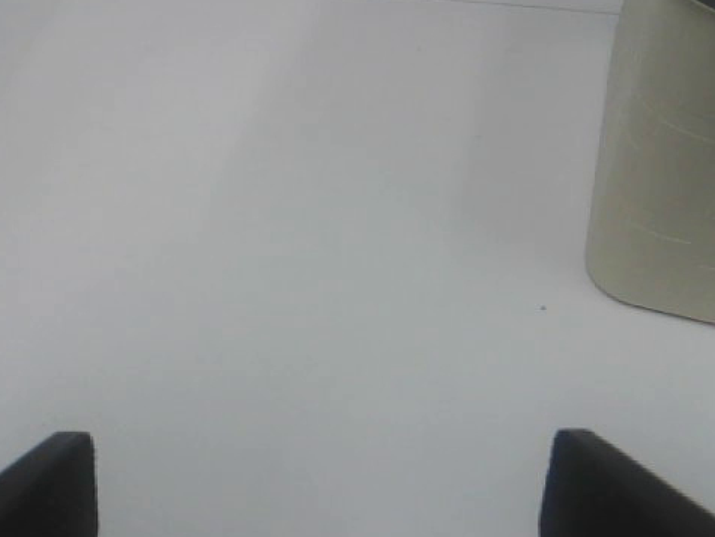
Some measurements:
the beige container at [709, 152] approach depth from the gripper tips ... 26.1 cm
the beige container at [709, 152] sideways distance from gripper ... 19.5 cm right
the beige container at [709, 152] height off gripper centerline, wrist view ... 0.3 cm up
